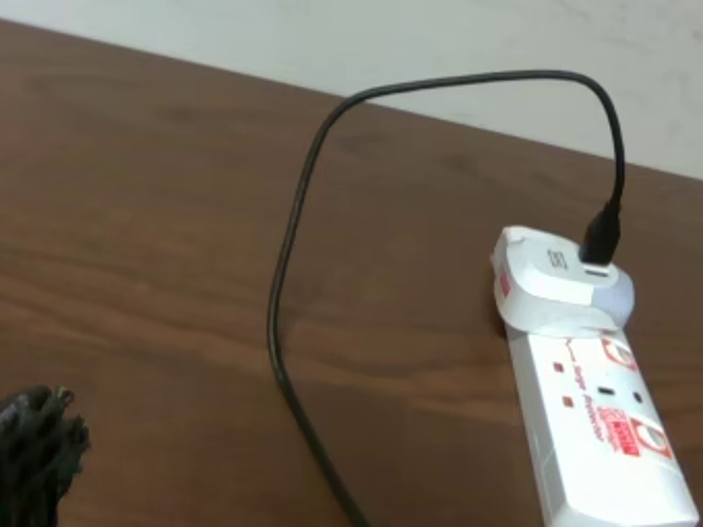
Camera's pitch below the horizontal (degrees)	36
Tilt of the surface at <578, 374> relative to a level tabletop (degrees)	6
